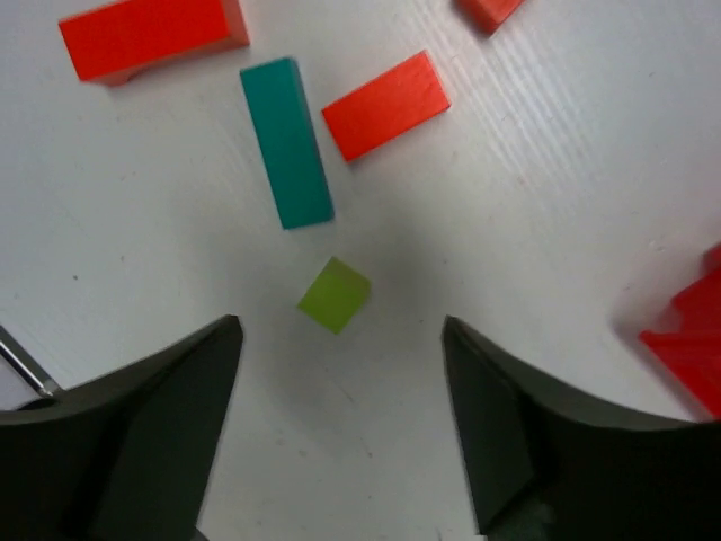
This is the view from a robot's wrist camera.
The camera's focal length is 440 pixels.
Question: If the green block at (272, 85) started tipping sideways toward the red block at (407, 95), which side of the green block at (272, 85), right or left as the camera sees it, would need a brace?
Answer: right

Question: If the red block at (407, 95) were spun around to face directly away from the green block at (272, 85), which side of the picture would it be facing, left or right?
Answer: right

